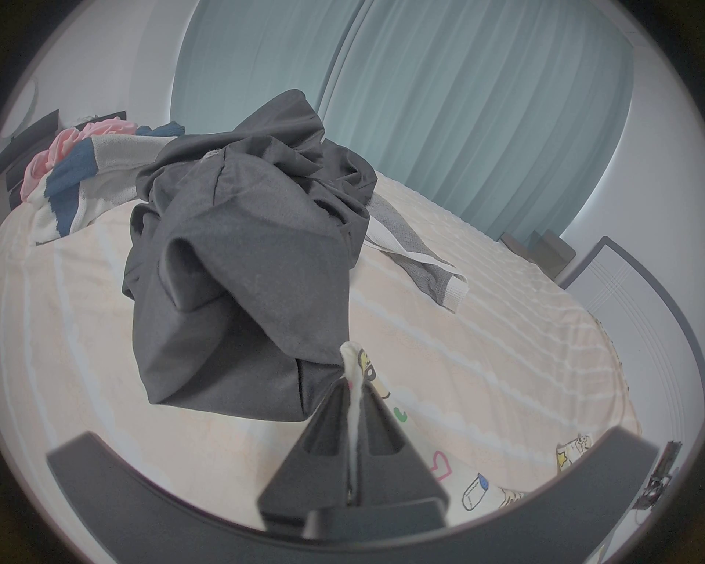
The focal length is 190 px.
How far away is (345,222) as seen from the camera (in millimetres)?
178

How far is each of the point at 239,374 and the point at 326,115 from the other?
1306mm

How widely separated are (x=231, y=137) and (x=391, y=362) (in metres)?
0.28

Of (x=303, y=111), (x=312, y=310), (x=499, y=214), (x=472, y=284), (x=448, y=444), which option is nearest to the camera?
(x=312, y=310)

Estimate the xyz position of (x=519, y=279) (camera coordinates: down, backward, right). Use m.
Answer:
(-0.010, -0.516, 0.569)

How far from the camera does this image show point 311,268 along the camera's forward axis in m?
0.07

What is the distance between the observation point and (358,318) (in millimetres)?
190

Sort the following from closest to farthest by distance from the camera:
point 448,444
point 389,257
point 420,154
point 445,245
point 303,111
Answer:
point 448,444 < point 303,111 < point 389,257 < point 445,245 < point 420,154

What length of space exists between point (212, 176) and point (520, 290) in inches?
27.13

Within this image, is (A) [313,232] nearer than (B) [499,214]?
Yes

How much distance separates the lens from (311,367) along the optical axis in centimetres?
10.8

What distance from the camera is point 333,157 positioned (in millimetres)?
281

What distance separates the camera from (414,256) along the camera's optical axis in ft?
0.92

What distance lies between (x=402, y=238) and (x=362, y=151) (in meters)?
1.00

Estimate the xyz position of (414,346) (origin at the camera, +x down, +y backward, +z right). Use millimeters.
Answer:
(67, -188, 65)

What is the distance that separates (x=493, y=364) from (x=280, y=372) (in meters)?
0.26

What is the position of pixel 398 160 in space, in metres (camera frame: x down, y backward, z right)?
(-0.711, -0.979, 0.271)

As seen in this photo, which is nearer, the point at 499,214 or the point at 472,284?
the point at 472,284

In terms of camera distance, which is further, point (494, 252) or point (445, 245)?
point (494, 252)

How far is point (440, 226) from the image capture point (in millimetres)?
548

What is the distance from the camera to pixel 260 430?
0.10 metres

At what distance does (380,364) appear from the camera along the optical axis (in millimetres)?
161

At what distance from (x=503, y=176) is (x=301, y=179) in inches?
49.49
